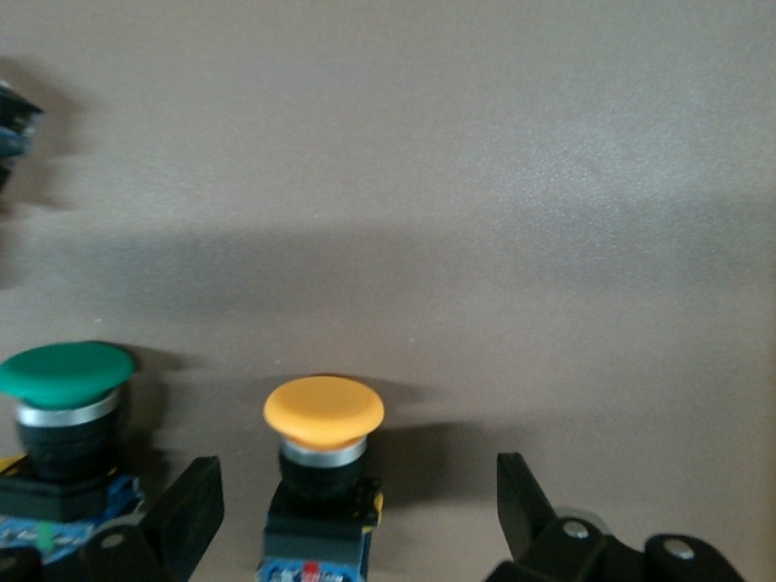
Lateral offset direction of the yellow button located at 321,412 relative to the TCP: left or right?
left

